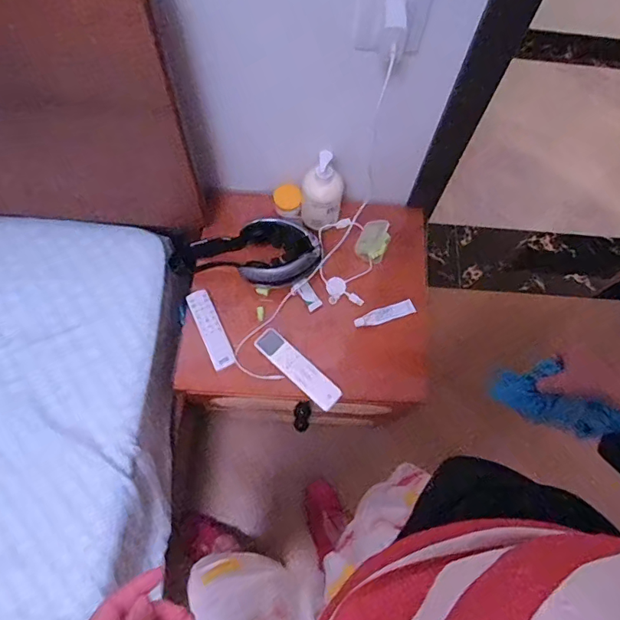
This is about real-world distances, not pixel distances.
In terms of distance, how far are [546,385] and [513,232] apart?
0.866 metres

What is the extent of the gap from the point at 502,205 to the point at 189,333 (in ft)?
3.662

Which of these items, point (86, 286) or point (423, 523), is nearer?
point (423, 523)

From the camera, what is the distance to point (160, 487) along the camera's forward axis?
86.5cm

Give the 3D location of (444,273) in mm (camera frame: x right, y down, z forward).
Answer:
(402, -109, 1346)

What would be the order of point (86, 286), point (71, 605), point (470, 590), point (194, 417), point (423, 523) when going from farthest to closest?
point (194, 417), point (86, 286), point (71, 605), point (423, 523), point (470, 590)

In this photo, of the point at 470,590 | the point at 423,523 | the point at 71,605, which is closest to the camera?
the point at 470,590

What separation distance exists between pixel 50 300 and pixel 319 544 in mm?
820

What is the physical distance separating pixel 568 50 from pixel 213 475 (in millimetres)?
1790

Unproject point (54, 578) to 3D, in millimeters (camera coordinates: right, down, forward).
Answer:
(-371, 389, 733)

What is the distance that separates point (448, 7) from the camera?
576mm

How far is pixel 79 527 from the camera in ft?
2.449

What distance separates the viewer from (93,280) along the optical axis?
85.9 centimetres

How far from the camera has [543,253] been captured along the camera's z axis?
1320mm

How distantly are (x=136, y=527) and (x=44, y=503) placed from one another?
14.2 cm

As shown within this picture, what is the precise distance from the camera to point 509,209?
4.775 feet

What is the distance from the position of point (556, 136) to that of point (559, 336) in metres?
0.611

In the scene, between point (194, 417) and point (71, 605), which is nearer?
point (71, 605)

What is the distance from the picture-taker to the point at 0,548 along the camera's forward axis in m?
0.745

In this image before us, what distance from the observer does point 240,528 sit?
1162mm

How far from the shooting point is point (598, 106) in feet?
4.159

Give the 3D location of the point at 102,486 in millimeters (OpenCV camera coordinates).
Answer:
(-318, 269, 758)
